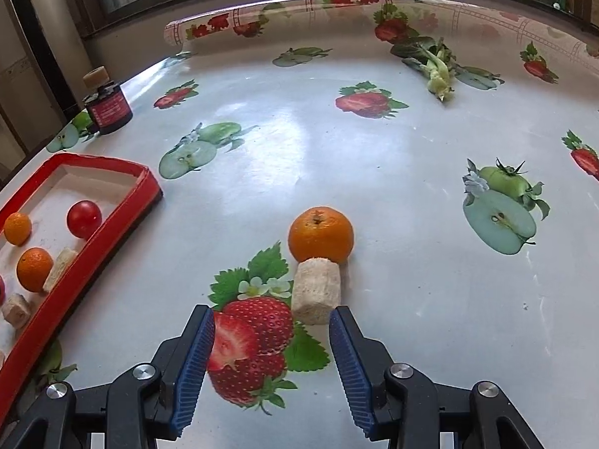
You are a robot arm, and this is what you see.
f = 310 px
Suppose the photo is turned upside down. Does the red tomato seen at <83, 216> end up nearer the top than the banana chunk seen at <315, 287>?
no
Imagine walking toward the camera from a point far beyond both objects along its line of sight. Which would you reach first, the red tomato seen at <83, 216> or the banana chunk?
the red tomato
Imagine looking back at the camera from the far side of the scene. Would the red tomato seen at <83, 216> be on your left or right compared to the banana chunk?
right
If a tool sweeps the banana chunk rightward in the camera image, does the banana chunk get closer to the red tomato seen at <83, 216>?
no
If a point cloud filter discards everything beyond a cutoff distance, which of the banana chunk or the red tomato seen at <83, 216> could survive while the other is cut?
the banana chunk
